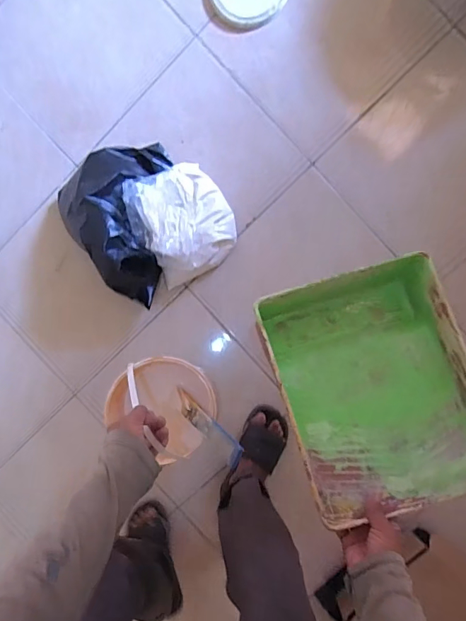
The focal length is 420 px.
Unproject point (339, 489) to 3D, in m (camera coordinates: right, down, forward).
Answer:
(0.157, 0.268, 0.599)

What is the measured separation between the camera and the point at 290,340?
73.2cm

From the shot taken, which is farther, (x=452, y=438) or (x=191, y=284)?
(x=191, y=284)

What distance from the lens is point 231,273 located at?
110.4cm

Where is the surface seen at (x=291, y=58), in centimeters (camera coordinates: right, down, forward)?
(11.9, -54.8, 114.2)

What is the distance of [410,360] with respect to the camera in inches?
27.63

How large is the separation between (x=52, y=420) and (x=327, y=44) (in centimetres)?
112.3

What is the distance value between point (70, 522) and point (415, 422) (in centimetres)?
52.6

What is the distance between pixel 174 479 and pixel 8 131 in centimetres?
98.8

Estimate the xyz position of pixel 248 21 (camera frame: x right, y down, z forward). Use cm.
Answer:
(2.0, -62.9, 114.5)

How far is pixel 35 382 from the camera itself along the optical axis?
3.476 ft

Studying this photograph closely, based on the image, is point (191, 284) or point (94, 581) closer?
point (94, 581)

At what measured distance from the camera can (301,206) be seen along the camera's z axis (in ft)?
3.606

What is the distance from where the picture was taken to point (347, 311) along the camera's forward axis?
77.4 centimetres

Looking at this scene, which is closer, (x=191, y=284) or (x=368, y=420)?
(x=368, y=420)

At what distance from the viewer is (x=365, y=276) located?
70.8cm

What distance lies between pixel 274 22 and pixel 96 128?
46.8 centimetres

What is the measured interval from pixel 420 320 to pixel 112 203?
0.666 metres

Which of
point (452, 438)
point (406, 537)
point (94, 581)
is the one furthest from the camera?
point (406, 537)

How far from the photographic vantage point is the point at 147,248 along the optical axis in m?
1.004

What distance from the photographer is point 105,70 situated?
115.7cm

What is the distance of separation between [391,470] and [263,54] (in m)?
0.978

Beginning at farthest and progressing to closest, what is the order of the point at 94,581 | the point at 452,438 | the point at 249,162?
the point at 249,162
the point at 452,438
the point at 94,581
